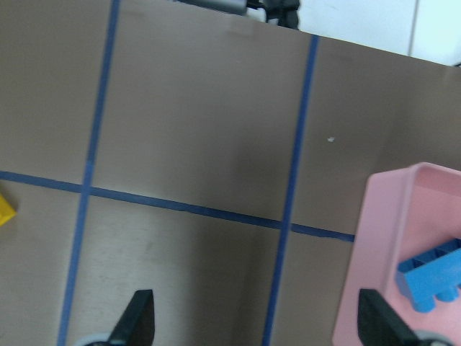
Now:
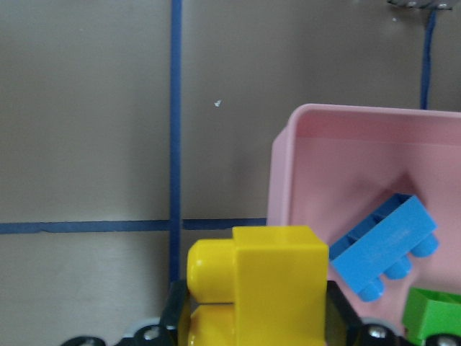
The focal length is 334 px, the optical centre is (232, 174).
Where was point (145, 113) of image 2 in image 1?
[278, 137]
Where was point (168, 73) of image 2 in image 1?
[301, 110]
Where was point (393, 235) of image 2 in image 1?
[451, 266]
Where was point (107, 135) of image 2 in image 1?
[247, 148]
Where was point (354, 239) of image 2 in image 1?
[421, 262]
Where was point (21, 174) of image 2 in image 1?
[177, 164]
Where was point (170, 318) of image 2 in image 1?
on the gripper
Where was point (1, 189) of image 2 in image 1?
[160, 172]
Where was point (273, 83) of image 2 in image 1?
[377, 134]
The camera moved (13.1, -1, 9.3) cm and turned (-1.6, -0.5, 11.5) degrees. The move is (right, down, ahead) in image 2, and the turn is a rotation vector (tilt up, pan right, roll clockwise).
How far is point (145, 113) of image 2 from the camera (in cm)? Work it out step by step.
In image 1: (278, 137)
Lens distortion: small
Corrected for the turn = (278, 137) rotated by (1.6, 0.5, -11.5) degrees = (272, 119)
Shift in x = 272 - 145 = 127 px
Pixels from centre = 272 - 232 = 40 px
Depth = (focal length · move right - pixels from centre · move ahead) / shift = (334 · 13.1 - 40 · 9.3) / 127 = (4375.4 - 372) / 127 = 4003.4 / 127 = 31.5 cm
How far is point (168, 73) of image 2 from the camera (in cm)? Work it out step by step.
In image 1: (301, 110)
Lens distortion: small
Corrected for the turn = (301, 110) rotated by (1.6, 0.5, -11.5) degrees = (289, 87)
Shift in x = 289 - 168 = 121 px
Pixels from centre = 289 - 232 = 57 px
Depth = (focal length · move right - pixels from centre · move ahead) / shift = (334 · 13.1 - 57 · 9.3) / 121 = (4375.4 - 530.1) / 121 = 3845.3 / 121 = 31.8 cm
